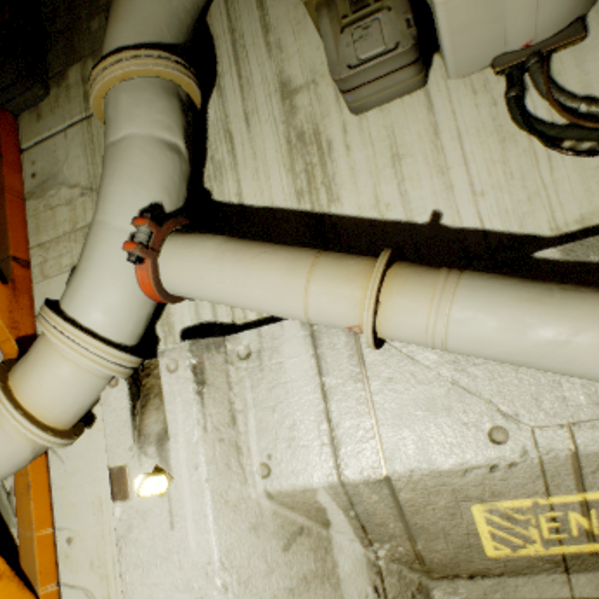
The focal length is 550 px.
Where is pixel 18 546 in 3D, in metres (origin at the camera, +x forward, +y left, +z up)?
(3.54, 1.99, -1.74)

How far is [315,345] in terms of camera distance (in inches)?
110

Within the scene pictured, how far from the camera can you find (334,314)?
8.31ft

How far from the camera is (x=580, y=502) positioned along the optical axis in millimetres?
2478

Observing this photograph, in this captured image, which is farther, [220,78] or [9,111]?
[9,111]

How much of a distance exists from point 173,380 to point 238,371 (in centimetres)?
35

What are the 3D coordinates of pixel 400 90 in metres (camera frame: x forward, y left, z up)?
(3.18, -0.51, 1.09)

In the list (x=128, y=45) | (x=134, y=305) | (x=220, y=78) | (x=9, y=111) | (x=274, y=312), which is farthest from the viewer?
(x=9, y=111)

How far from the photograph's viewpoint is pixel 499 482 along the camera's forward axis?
248 centimetres

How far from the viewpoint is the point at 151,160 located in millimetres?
2971

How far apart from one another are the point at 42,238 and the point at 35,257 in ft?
0.50

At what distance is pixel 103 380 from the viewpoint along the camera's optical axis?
2.95 meters

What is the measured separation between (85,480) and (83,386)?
3.17ft

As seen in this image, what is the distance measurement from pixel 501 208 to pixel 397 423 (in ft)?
3.91

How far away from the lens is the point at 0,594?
2.94 meters

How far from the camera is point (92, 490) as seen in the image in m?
3.42

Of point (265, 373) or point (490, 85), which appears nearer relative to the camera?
point (265, 373)

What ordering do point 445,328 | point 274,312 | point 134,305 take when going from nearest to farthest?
point 445,328
point 274,312
point 134,305

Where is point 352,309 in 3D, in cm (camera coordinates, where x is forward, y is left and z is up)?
(248, -22, -5)

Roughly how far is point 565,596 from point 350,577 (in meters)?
1.00

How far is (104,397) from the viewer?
9.90 feet

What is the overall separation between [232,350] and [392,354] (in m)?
0.84

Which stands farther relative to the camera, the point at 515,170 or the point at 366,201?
the point at 366,201
